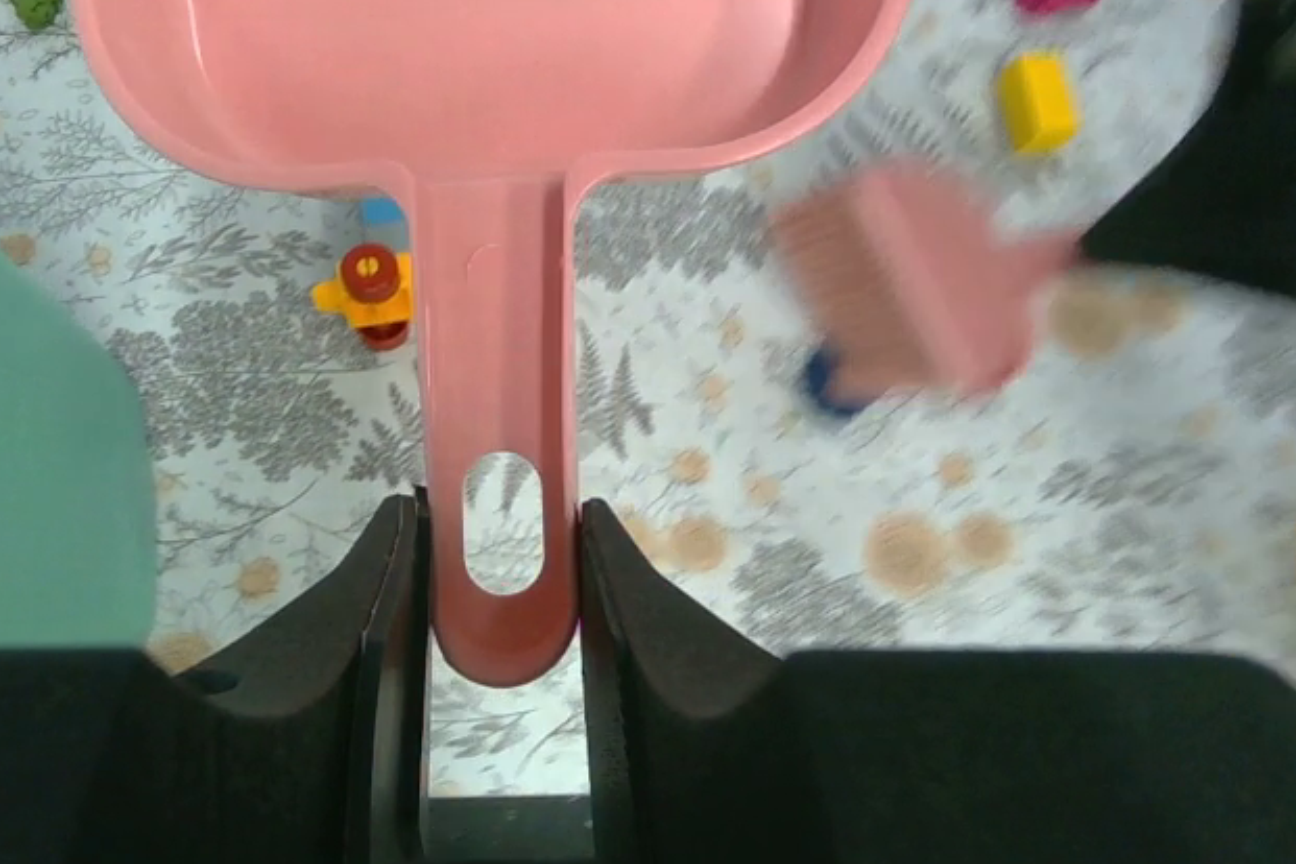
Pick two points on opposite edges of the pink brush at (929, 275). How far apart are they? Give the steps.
True size: about 10.5 cm
Edge pixels: (914, 162), (945, 389)
Apparent size = sqrt((945 - 914)^2 + (389 - 162)^2) = 229 px
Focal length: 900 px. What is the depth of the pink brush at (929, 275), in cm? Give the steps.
Distance = focal length * true size / apparent size = 900 * 10.5 / 229 = 41.3 cm
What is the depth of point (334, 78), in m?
0.17
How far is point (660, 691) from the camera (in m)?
0.07
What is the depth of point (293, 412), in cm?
45.5
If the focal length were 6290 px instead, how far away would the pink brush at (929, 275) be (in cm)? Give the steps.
Distance = focal length * true size / apparent size = 6290 * 10.5 / 229 = 288.4 cm
